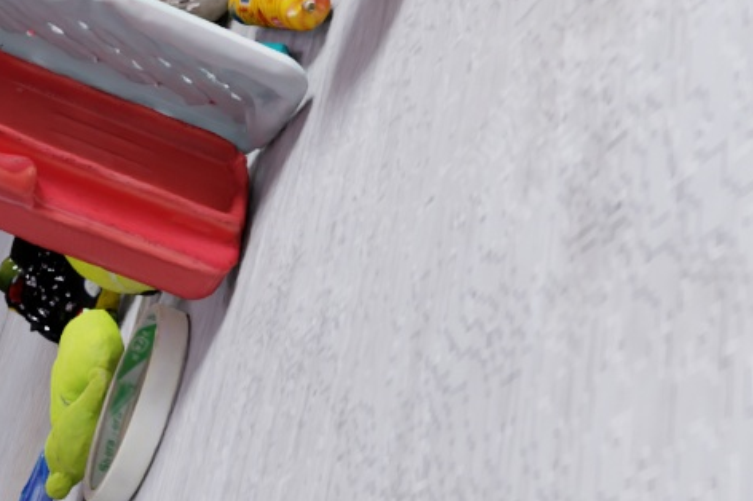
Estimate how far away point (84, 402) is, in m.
0.678
